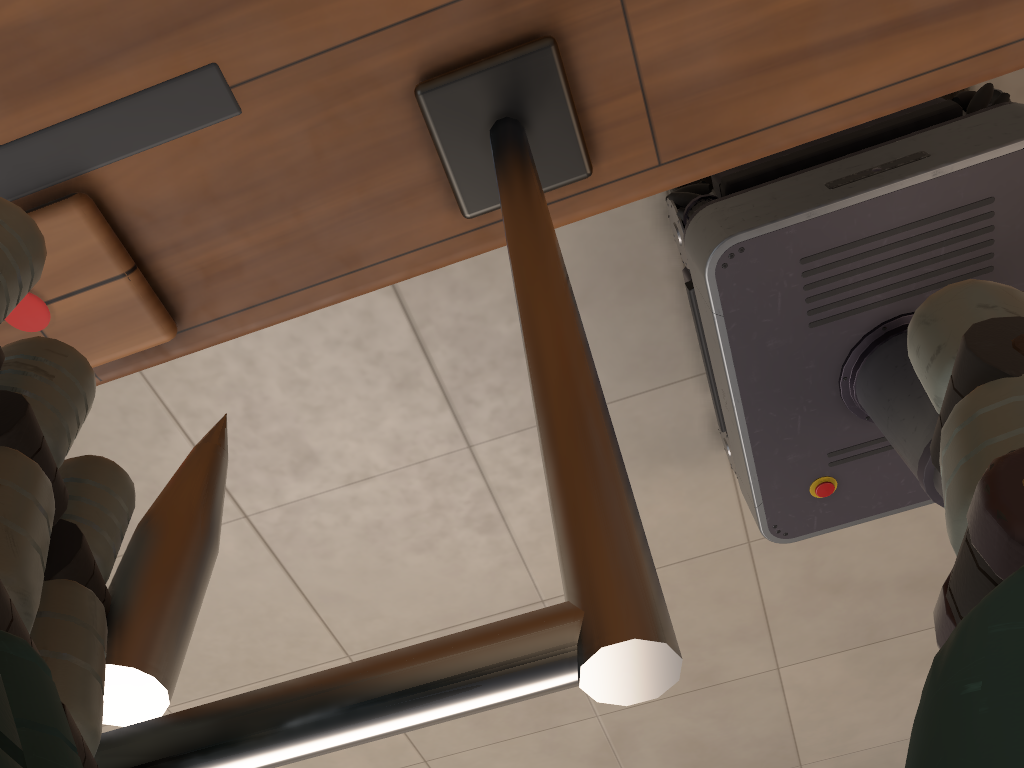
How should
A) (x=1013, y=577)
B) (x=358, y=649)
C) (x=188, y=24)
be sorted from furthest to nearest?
1. (x=358, y=649)
2. (x=188, y=24)
3. (x=1013, y=577)

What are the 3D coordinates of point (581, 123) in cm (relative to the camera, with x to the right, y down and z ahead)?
(3.9, -14.6, 44.4)

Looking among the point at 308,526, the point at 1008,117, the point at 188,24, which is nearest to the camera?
the point at 188,24

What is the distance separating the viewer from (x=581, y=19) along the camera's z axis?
0.414m

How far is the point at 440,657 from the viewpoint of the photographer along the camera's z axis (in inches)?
6.14

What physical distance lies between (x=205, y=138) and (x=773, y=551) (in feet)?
5.557

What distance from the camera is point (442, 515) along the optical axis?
5.605ft

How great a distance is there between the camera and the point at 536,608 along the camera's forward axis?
74.62 inches

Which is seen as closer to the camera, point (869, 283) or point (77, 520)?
point (77, 520)

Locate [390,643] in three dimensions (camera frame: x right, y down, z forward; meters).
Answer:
(-0.295, 0.631, 1.927)

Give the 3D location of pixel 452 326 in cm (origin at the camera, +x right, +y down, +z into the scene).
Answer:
(-10.9, -10.5, 145.3)

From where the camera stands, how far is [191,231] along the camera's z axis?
463 mm

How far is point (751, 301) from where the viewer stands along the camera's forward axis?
114.8 centimetres

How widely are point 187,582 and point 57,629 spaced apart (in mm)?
44

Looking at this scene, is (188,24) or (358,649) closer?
(188,24)

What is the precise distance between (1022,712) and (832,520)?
1.421 m

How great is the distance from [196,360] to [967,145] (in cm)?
128.4

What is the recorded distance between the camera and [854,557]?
1877mm

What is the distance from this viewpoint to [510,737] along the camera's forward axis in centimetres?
218.0

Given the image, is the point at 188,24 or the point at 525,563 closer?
the point at 188,24

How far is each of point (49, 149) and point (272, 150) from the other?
11.8 centimetres

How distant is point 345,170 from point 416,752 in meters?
2.084

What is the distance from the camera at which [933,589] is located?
77.26 inches
